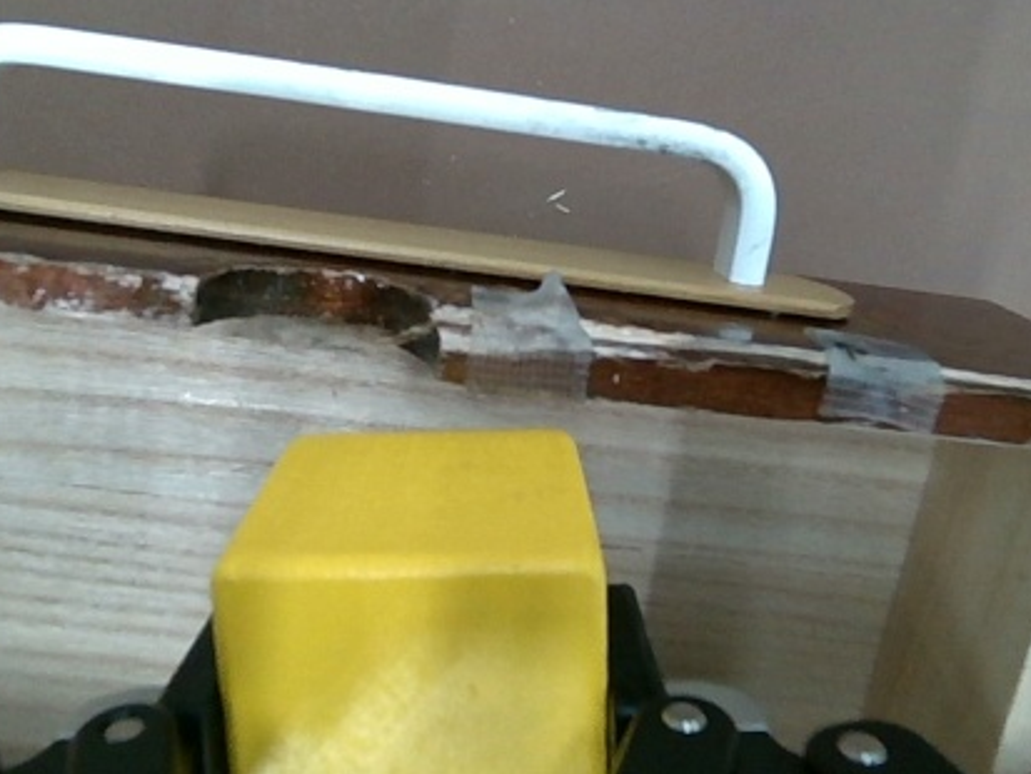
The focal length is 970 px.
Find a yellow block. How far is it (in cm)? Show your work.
Location: (413, 622)
Edges: (218, 652), (605, 652)
Span in pixels = 605 - 218 = 387 px
True span ≈ 4.9 cm
Distance = focal length * true span / span in pixels = 970 * 4.9 / 387 = 12.3 cm
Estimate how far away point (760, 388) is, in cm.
16.3
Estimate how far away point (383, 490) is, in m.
0.143
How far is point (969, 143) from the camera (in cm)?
34.7
